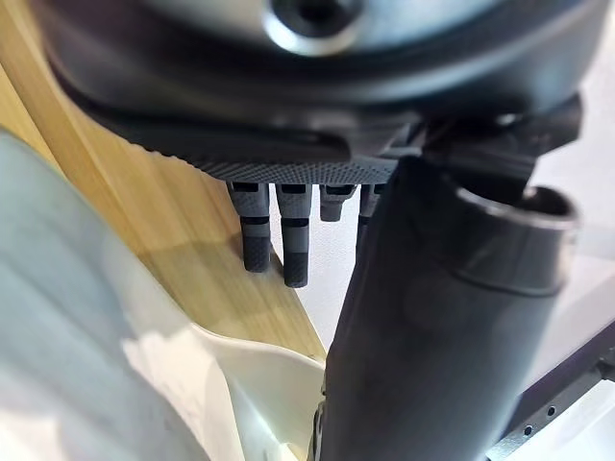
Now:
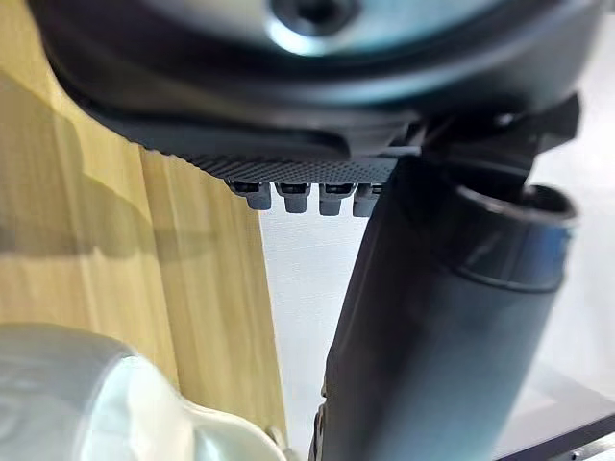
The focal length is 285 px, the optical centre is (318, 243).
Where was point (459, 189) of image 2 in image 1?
on the gripper
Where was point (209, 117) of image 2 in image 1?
on the gripper
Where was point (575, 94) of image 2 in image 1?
on the gripper
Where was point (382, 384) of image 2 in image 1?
on the gripper
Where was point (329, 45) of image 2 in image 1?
moved
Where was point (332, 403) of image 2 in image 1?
on the gripper
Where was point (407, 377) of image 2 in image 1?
on the gripper
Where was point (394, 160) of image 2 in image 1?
on the gripper
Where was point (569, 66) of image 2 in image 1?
on the gripper
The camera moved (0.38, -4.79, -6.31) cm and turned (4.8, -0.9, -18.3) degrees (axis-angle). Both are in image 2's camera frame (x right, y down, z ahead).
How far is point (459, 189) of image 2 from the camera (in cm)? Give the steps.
Match in image 1: it moves with the camera, so can't triangulate
Depth by eye ≈ 4.3 cm
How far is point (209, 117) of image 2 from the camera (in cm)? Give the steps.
Match in image 1: it moves with the camera, so can't triangulate
Depth by eye ≈ 4.8 cm
